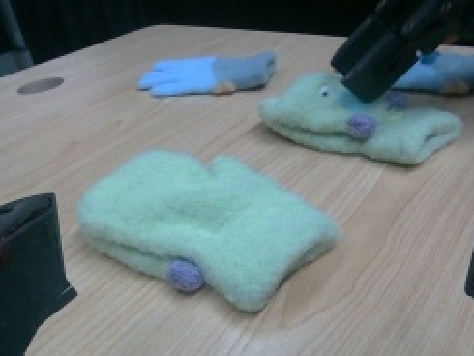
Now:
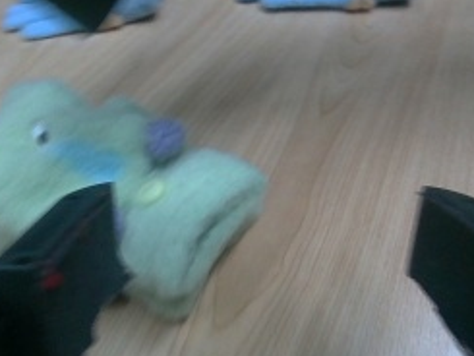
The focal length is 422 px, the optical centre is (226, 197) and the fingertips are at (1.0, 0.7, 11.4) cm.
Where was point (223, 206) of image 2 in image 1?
[299, 238]
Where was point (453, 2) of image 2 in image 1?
out of view
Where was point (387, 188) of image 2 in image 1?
[466, 237]
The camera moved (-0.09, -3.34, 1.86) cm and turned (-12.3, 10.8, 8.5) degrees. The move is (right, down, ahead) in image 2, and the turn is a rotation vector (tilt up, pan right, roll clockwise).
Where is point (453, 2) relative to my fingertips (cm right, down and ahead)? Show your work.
Match in image 1: out of view, so can't triangulate
Depth by eye ≈ 28.9 cm
Right of the camera ≈ 15.7 cm
Down from the camera ≈ -13.5 cm
Offset = (right, down, depth) − fingertips = (15.7, -13.5, 28.9) − (1.0, 0.7, 11.4) = (14.7, -14.2, 17.5) cm
Is that point where the fingertips would close? no
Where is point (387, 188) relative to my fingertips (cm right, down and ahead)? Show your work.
Match in image 1: (466, 237)
Lens distortion: small
Corrected for the turn = (466, 237) rotated by (12.3, -10.8, -8.5) degrees = (368, 119)
Disparity in y = 119 − 188 = -69 px
Pixels from centre = 119 − 197 = -78 px
Depth = (focal length × move down − pixels from centre × move ahead) ÷ disparity = (422 × (-3.34) − (-78) × 1.86) ÷ (-69) = (-1409.48 − (-145.08)) ÷ (-69) = -1264.4 ÷ (-69) = 18.3 cm
Right of the camera = (x − centre x) × depth ÷ focal length = (387 − 226) × 18.3 ÷ 422 = 7.0 cm
Down from the camera = (y − centre y) × depth ÷ focal length = (188 − 197) × 18.3 ÷ 422 = -0.4 cm
Offset = (right, down, depth) − fingertips = (7.0, -0.4, 18.3) − (1.0, 0.7, 11.4) = (6.0, -1.1, 6.9) cm
Is that point where the fingertips would close? no
